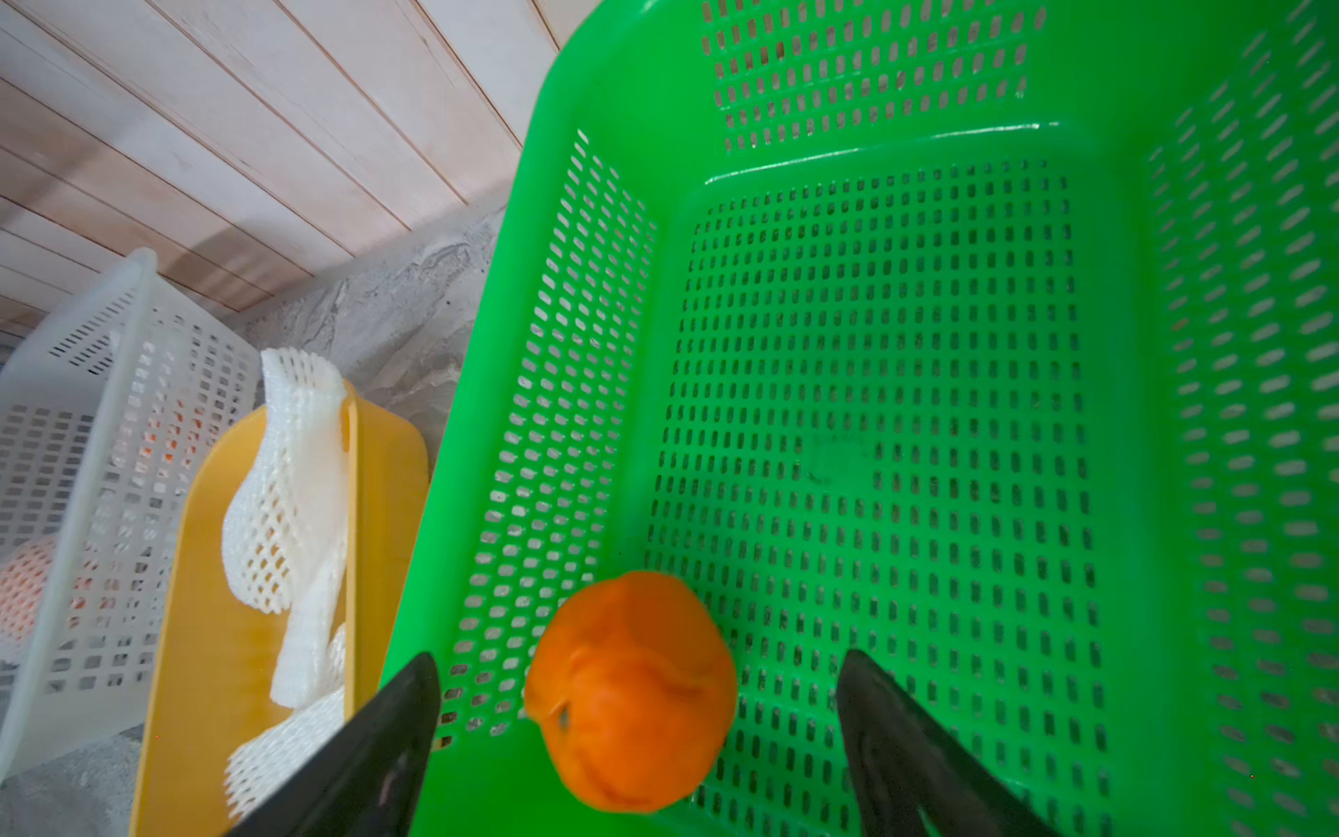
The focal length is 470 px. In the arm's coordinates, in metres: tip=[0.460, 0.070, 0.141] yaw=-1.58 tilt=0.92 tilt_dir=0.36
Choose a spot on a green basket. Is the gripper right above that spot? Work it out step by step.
Green basket: pixel (904, 353)
Where the gripper would land: (766, 643)
Offset right in the picture ≈ 0.070 m
Offset up in the picture ≈ 0.110 m
Picture right, in the arm's axes = (cos(yaw), sin(yaw)) = (cos(-1.58), sin(-1.58)) = (-0.009, -1.000)
Picture up, in the arm's axes = (-sin(yaw), cos(yaw)) = (1.000, -0.009)
Move = offset right × picture right + offset up × picture up = 0.070 × (-0.009, -1.000) + 0.110 × (1.000, -0.009) = (0.109, -0.071) m
New position = tip + move = (0.460, 0.070) + (0.109, -0.071) = (0.569, -0.001) m
Distance to move = √(0.109² + (-0.071)²) = 0.130 m
Lined up (within 0.02 m)? 0.130 ≥ 0.02, so no
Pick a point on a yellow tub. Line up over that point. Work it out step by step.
Yellow tub: pixel (211, 710)
Where the gripper would land: (766, 643)
Offset right in the picture ≈ -0.323 m
Offset up in the picture ≈ -0.043 m
Picture right, in the arm's axes = (cos(yaw), sin(yaw)) = (cos(-1.58), sin(-1.58)) = (-0.009, -1.000)
Picture up, in the arm's axes = (-sin(yaw), cos(yaw)) = (1.000, -0.009)
Move = offset right × picture right + offset up × picture up = -0.323 × (-0.009, -1.000) + (-0.043) × (1.000, -0.009) = (-0.040, 0.323) m
New position = tip + move = (0.460, 0.070) + (-0.040, 0.323) = (0.420, 0.393) m
Distance to move = √((-0.040)² + 0.323²) = 0.325 m
Lined up to begin with (within 0.02 m)? 0.325 ≥ 0.02, so no
